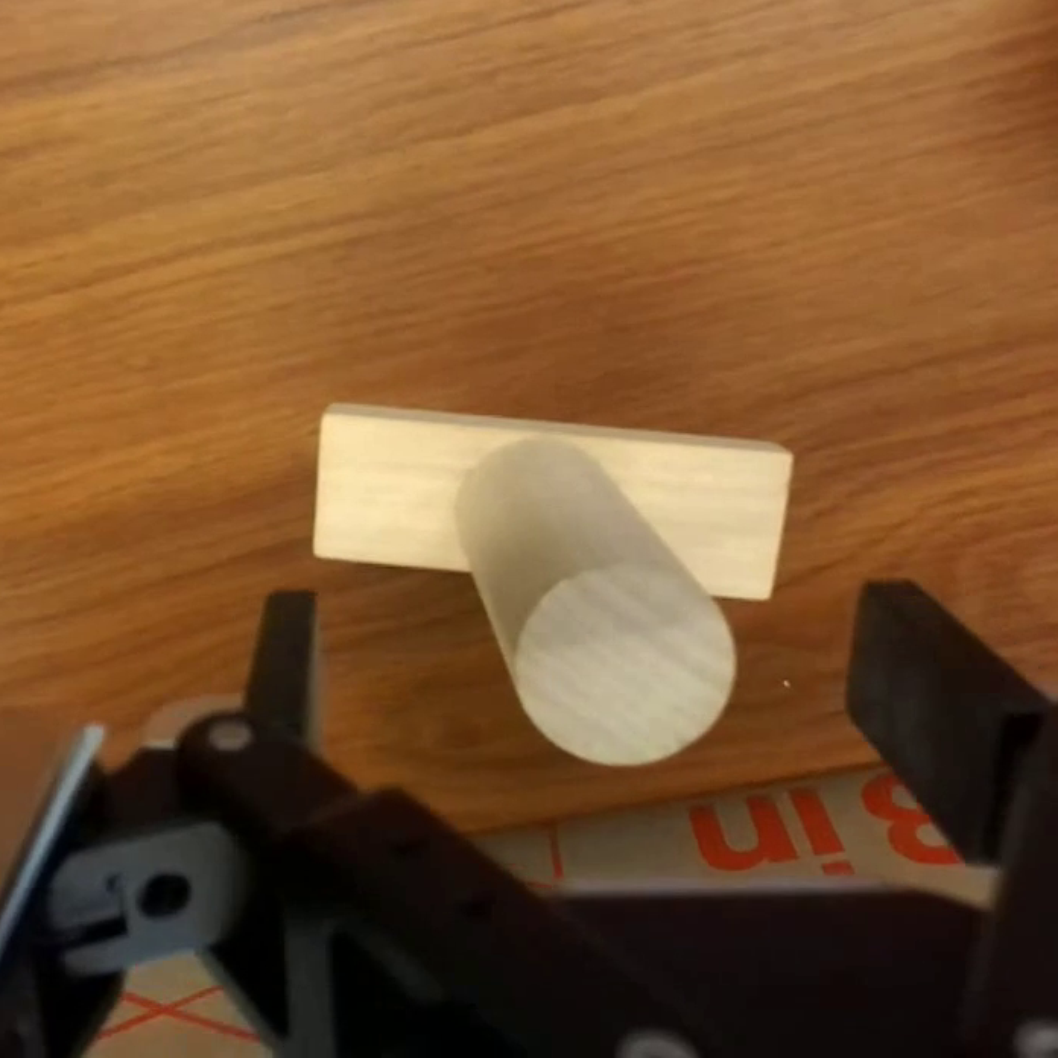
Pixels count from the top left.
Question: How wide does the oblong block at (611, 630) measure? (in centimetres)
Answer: approximately 3.0cm

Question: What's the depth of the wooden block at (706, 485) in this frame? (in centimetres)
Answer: approximately 21.0cm

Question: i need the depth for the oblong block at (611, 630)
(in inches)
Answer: approximately 6.1in

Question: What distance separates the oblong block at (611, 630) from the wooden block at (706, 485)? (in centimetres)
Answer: approximately 6.4cm

